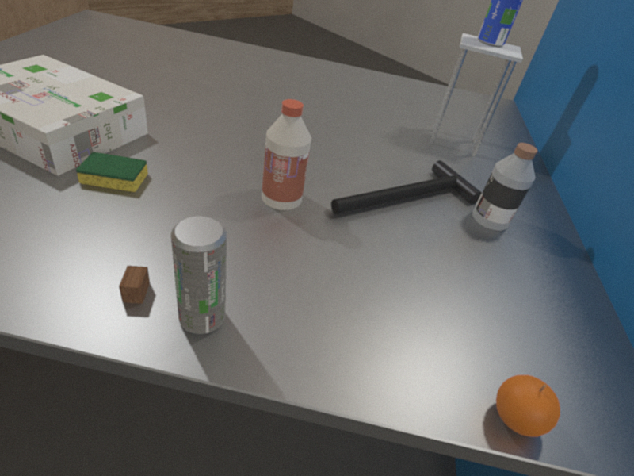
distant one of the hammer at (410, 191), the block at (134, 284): the hammer
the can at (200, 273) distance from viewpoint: 42 cm
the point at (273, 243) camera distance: 62 cm
